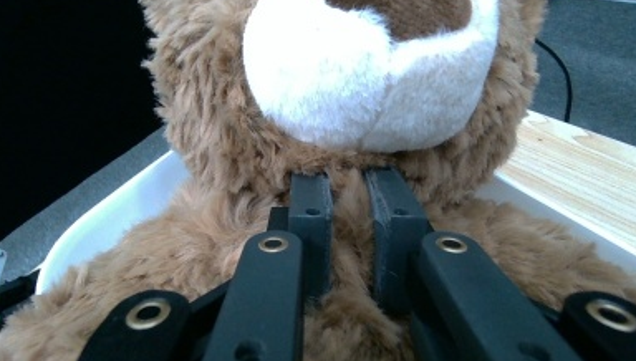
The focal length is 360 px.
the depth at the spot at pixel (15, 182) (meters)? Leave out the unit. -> 1.082
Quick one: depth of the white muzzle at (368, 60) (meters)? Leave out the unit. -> 0.086
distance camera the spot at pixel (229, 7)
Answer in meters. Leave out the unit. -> 0.094
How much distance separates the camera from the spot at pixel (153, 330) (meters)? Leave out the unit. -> 0.058
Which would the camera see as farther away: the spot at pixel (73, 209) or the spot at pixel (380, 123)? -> spot at pixel (73, 209)
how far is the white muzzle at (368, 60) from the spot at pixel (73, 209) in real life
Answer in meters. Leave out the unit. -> 1.471
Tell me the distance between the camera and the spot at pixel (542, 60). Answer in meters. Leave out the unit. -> 1.303
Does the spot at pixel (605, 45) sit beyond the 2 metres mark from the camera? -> No
